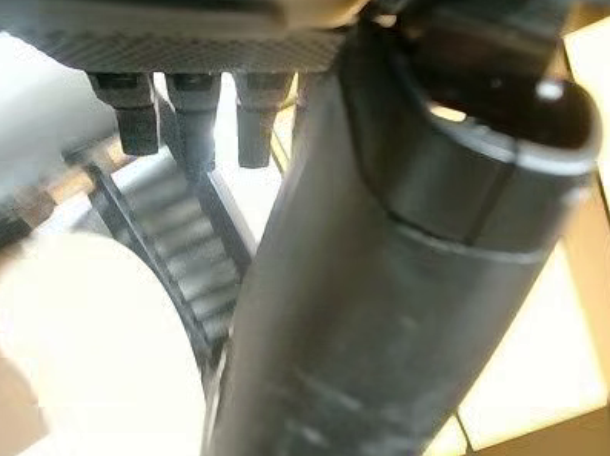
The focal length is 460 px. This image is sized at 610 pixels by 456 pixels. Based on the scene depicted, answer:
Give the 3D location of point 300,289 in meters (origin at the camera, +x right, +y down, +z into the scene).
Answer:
(-0.001, 0.009, 0.067)

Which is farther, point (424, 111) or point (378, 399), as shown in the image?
point (378, 399)

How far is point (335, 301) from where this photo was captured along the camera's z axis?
0.208ft

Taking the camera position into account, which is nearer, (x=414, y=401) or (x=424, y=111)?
(x=424, y=111)

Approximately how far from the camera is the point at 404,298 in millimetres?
59

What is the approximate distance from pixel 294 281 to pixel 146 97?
0.095 metres

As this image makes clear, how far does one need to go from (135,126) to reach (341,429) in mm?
115

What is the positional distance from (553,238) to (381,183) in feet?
0.068

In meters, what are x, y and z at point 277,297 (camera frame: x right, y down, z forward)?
(-0.004, 0.010, 0.071)

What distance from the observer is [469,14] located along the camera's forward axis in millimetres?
54

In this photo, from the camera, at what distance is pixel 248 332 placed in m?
0.080

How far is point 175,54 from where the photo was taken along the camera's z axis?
0.233 feet

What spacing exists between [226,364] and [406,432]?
0.037 metres

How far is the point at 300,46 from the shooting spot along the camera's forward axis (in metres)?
0.069

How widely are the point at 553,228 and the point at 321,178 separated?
0.087ft

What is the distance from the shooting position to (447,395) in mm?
71

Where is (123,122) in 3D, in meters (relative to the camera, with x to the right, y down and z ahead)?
(-0.059, -0.034, 0.145)

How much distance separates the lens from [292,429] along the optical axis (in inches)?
3.04

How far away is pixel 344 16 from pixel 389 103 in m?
0.015

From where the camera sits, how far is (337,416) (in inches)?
2.88
